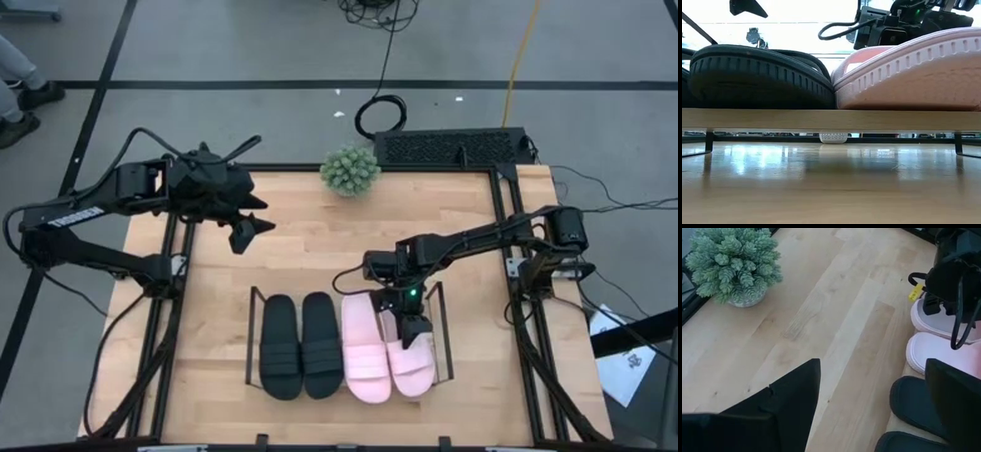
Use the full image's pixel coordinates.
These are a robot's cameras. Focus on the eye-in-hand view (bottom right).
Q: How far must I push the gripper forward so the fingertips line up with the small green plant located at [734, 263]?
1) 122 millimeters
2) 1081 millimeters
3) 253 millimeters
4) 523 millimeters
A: 3)
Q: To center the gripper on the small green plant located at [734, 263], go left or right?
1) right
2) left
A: 2)
